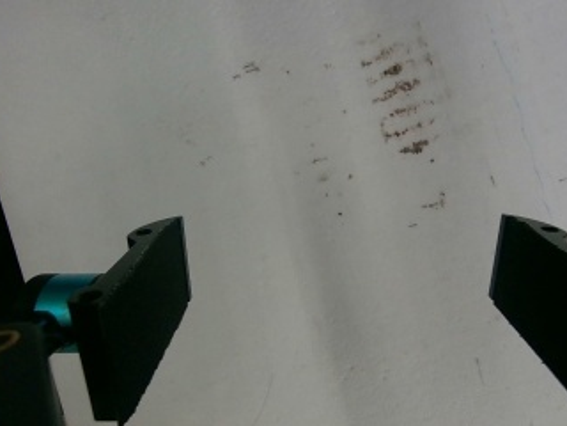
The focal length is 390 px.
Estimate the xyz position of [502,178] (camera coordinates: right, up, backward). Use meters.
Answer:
(0.124, 0.020, -0.213)

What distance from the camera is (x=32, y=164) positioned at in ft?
0.759

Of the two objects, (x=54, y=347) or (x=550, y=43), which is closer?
(x=54, y=347)

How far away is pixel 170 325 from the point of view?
0.302 ft

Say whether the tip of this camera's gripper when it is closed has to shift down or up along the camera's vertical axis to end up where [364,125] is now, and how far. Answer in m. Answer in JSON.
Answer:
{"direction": "up", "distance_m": 0.056}

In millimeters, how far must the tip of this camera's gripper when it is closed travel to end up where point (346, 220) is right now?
109

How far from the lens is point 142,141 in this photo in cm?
22.7

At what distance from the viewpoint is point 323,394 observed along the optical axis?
0.722 ft

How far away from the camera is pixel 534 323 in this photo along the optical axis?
84mm

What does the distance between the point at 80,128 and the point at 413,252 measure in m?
0.206

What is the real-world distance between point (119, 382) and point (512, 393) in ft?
0.741

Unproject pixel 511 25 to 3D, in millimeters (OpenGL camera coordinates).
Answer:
(129, 106, -212)

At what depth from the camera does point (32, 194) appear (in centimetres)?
23.1

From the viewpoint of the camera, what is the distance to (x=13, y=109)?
0.232m

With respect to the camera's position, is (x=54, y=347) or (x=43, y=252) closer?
(x=54, y=347)

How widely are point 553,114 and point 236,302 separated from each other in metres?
0.210

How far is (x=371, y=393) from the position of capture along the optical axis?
0.716ft

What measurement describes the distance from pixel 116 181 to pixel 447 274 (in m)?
0.198

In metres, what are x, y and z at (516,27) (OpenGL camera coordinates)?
(0.132, 0.105, -0.212)

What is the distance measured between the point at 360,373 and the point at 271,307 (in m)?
0.063

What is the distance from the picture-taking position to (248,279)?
22.3 centimetres

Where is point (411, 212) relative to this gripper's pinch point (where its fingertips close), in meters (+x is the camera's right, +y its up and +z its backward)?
(0.060, 0.007, -0.104)

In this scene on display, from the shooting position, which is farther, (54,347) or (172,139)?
(172,139)

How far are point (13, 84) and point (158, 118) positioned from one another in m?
0.090

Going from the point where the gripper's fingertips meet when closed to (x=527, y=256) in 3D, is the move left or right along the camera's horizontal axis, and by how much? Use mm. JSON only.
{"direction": "right", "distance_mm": 43}
